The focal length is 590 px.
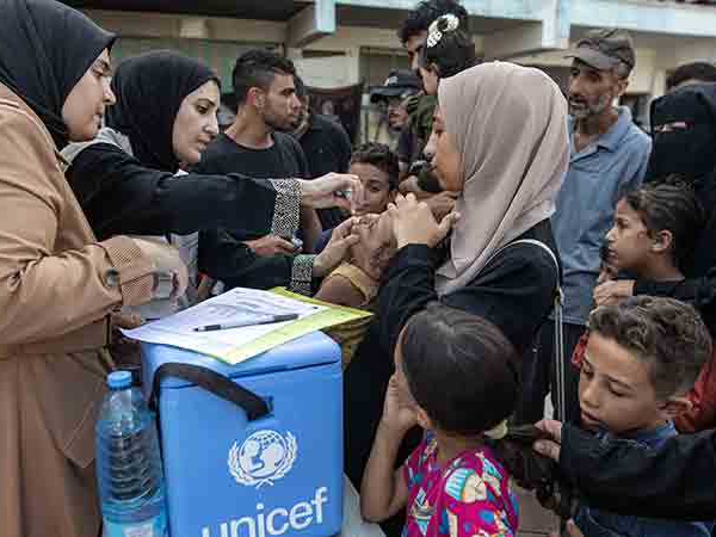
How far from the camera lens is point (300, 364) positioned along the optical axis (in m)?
0.96

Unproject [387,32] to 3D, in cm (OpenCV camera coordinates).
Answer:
(46, -371, 938)

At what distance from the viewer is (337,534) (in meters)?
1.10

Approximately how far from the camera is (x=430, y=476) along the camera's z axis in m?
1.13

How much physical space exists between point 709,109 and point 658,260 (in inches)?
20.6

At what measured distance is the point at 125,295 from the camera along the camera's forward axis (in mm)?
1012

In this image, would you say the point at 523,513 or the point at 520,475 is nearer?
the point at 520,475

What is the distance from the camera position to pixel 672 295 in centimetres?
184

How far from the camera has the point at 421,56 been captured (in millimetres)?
2829

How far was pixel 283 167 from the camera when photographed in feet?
8.90

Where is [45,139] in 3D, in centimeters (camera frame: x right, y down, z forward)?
(-54, -22, 101)

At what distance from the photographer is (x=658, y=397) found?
4.09ft

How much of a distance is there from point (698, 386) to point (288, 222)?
47.1 inches

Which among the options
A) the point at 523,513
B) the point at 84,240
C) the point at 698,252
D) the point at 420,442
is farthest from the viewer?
the point at 523,513

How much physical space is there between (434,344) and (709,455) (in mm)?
556

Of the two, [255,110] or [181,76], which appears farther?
[255,110]

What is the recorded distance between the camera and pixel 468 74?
1.40m

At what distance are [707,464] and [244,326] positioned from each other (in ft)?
2.90

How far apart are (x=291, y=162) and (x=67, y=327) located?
77.9 inches

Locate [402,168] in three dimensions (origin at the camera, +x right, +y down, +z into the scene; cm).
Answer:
(22, -49, 294)

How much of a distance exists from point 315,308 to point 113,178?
0.54 m

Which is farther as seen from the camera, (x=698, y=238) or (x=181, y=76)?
(x=698, y=238)

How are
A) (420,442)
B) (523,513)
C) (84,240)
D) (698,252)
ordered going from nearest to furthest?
1. (84,240)
2. (420,442)
3. (698,252)
4. (523,513)
